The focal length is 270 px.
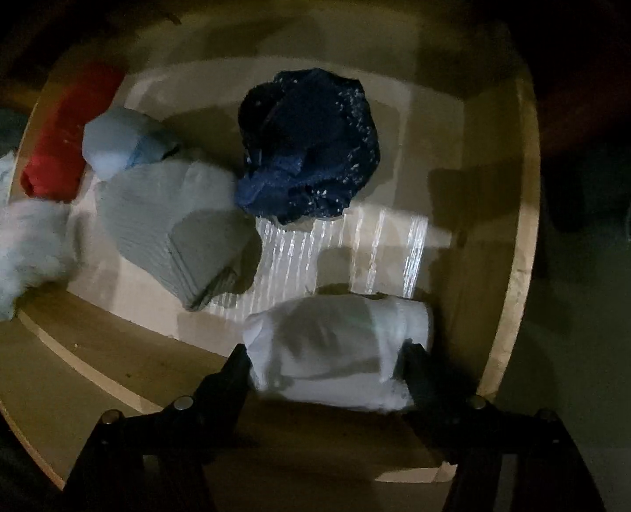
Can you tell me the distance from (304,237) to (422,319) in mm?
74

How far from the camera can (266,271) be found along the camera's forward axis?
148 millimetres

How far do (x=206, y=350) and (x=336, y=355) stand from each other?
94 millimetres

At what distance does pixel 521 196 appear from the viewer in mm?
79

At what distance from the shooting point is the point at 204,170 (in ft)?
0.421

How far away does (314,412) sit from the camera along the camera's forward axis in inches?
4.40

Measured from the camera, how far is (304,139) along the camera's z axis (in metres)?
0.100

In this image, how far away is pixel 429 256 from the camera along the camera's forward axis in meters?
0.140

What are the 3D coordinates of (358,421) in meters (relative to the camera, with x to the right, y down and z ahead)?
(0.020, 0.077, 0.108)

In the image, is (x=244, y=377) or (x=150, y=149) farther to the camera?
(x=150, y=149)

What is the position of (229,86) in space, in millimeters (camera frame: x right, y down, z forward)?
(-60, -118, 154)

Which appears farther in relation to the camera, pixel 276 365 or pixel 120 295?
pixel 120 295

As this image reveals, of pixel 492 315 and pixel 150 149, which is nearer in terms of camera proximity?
pixel 492 315

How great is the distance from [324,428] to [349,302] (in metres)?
0.058

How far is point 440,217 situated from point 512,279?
68mm

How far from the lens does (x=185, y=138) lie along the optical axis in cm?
15.7

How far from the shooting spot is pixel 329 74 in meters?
0.101
